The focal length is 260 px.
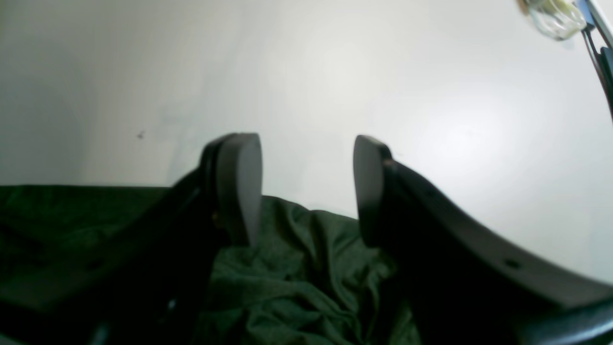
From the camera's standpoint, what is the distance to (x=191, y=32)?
241 mm

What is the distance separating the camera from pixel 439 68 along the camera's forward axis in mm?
260

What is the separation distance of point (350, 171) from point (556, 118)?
0.222 meters

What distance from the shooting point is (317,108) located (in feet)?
0.775

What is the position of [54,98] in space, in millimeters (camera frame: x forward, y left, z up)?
(217, 212, 62)

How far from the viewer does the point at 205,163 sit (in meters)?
0.084

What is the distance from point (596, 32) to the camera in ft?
0.948

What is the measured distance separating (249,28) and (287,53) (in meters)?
0.044

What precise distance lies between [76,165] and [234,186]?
203 mm

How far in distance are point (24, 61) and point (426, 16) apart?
14.98 inches

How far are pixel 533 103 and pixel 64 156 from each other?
429mm

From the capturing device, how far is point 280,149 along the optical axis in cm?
22.4

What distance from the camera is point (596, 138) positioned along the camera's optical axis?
259 millimetres

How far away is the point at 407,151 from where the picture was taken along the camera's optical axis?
235 mm

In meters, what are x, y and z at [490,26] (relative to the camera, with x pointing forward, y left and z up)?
(0.279, -0.197, 0.158)

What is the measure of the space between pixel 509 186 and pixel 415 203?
0.223 meters

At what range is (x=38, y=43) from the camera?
8.96 inches

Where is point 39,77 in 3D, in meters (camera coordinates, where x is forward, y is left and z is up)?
(0.221, 0.229, 0.082)
